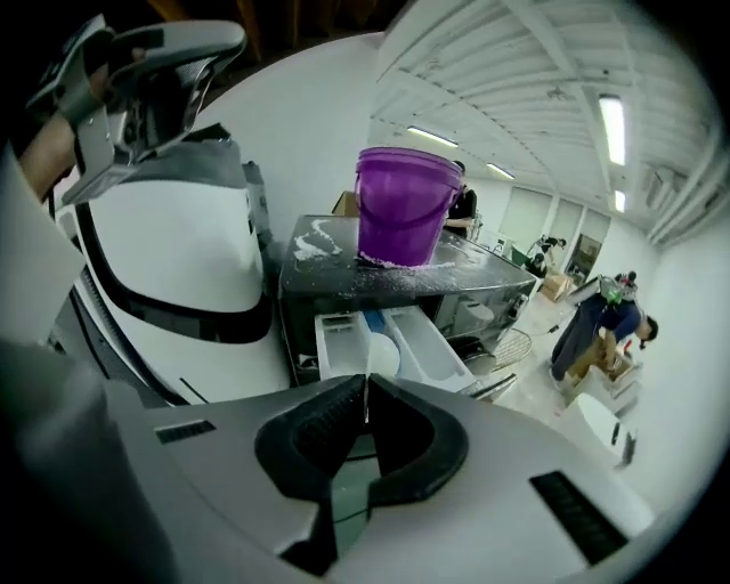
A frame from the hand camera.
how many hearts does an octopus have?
An octopus has three hearts.
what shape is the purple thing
It's round and tapers slightly towards the base.
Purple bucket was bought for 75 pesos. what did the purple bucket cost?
It cost 75 pesos.
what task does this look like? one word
Laundry
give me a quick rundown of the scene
A gripper's dark jaws face an open white drawer in a dark-topped unit, with a purple bucket and spilled white powder on top. Behind it is a bright white room with strip lights, and on the right someone is bending over a cardboard box.
Looking at this photo, what's the depth of the white detergent drawer at (428,342)? Round it. Spell it out.
Twenty-two centimetres.
